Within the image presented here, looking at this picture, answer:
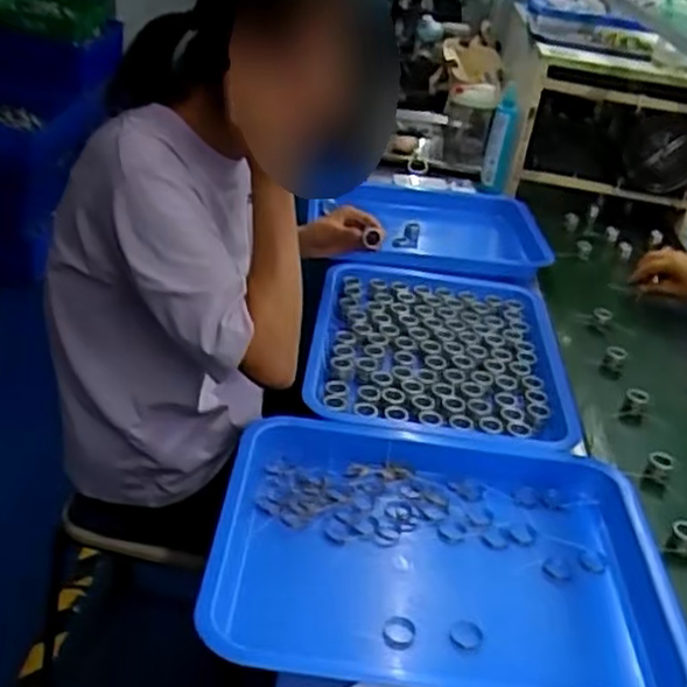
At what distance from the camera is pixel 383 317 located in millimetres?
1011

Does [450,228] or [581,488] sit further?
[450,228]

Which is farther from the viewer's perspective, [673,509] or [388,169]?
[388,169]

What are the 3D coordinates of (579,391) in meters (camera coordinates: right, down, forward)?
(0.284, 0.058, 1.005)

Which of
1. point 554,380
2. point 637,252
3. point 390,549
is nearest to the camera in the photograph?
point 390,549

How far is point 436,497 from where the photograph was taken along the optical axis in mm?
783

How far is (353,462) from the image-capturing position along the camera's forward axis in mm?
789

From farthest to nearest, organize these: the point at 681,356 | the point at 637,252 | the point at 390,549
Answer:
the point at 637,252 > the point at 681,356 > the point at 390,549

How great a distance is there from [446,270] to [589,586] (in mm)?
573

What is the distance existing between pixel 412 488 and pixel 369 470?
0.044 meters

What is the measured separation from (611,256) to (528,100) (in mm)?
293

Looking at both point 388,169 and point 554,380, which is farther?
point 388,169

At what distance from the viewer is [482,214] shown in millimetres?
1377

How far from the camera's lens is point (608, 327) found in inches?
43.93

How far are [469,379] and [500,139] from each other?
0.628 metres

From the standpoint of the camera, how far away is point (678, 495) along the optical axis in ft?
2.810

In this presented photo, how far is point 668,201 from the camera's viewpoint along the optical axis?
1.425 metres

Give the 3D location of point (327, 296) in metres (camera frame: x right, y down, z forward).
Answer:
(-0.020, -0.058, 1.028)

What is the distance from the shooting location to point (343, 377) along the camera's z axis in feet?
2.955

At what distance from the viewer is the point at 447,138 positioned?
170.7cm

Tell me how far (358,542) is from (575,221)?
82.9 centimetres

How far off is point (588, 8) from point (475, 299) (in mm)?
1007

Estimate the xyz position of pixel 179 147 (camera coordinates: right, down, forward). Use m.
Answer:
(-0.174, -0.207, 0.866)
